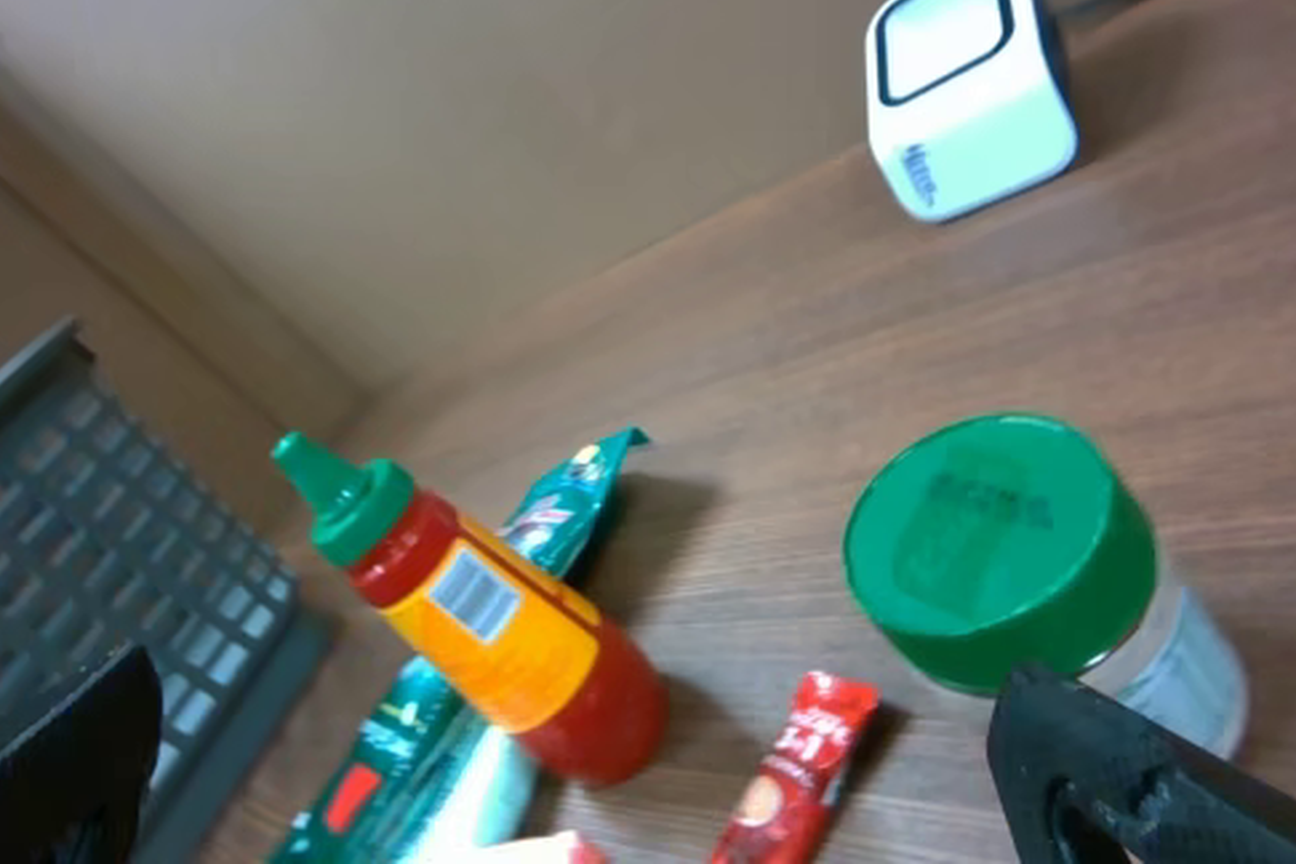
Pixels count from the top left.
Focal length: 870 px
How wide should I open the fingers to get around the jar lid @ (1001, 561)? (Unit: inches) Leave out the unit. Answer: 2.4
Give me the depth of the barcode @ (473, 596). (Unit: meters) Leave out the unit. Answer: 0.302
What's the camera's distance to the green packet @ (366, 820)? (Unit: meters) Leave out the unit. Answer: 0.369
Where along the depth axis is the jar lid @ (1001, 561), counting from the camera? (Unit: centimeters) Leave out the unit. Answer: 18.8
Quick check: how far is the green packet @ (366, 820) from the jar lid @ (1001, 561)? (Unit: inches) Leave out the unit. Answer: 11.7
